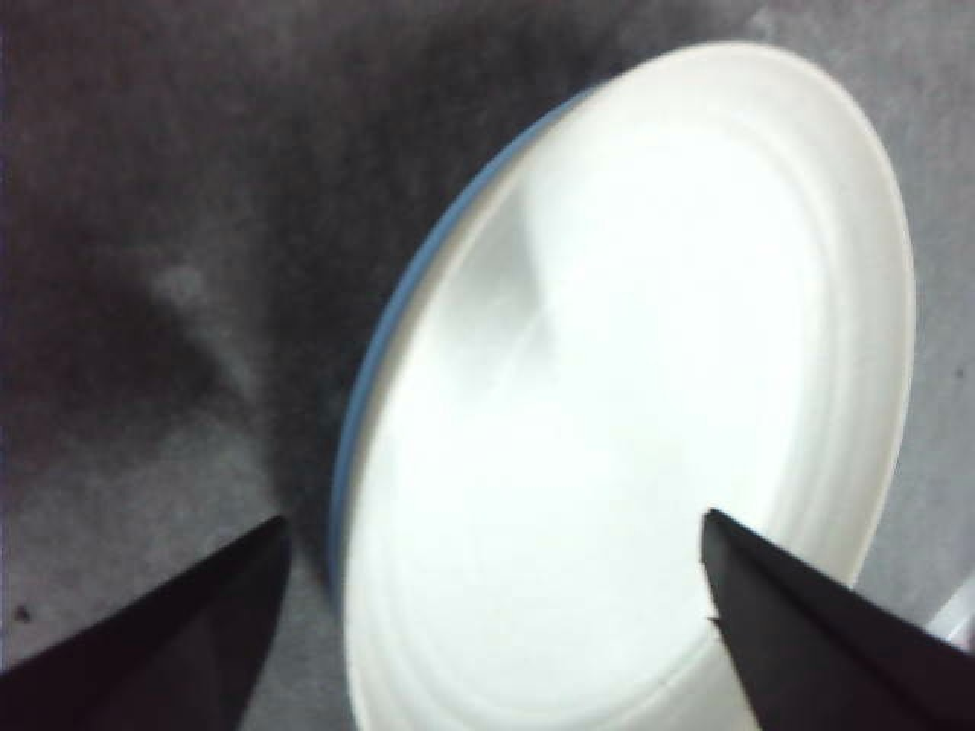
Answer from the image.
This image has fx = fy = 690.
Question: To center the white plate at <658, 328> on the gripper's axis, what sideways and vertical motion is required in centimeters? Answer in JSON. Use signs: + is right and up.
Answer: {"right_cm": 4.4, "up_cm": 1.3}

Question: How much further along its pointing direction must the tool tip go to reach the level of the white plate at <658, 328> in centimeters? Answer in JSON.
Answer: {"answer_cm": 7.9}

